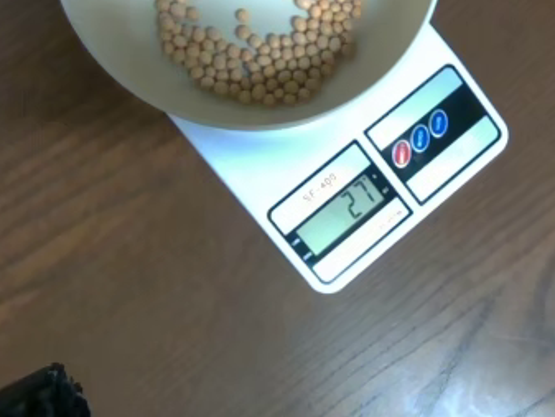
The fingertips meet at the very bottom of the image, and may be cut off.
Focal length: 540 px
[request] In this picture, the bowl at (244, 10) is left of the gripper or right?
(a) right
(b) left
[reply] b
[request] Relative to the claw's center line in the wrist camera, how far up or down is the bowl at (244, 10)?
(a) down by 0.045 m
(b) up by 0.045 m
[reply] b
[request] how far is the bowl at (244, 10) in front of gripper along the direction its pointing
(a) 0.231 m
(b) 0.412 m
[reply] a
